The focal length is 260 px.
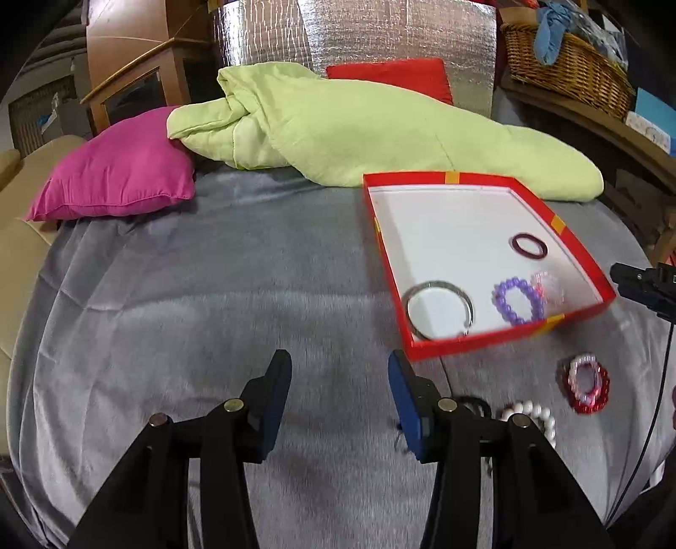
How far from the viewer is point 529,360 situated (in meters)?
0.170

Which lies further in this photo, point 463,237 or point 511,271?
point 463,237

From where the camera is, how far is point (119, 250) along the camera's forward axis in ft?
1.144

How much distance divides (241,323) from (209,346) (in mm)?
37

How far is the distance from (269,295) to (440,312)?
0.519 ft

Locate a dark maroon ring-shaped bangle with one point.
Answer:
(529, 246)

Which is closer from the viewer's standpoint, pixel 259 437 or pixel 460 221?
pixel 259 437

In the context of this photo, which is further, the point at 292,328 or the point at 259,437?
the point at 292,328

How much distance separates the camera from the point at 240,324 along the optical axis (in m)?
0.223

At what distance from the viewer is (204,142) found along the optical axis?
1.084 ft

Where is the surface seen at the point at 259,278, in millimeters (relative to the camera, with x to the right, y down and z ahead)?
(-81, -12, 261)

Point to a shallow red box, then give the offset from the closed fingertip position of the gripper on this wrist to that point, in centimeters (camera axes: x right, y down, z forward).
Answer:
(499, 336), offset (12.5, 0.1, 4.0)

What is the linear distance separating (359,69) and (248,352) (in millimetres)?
897

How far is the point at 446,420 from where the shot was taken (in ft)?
0.228

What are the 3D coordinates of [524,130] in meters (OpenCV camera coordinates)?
(0.417, -0.355, 0.382)

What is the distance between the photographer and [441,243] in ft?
0.884

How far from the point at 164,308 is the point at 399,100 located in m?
0.427

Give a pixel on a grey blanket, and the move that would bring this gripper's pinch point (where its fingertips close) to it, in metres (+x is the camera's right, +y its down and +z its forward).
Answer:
(169, 304), offset (-0.184, -0.018, 0.112)

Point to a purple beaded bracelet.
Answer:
[518, 302]

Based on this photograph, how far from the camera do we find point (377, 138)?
328 millimetres

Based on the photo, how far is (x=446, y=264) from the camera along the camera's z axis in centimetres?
24.7

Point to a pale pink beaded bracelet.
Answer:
(549, 287)

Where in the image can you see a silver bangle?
[440, 311]
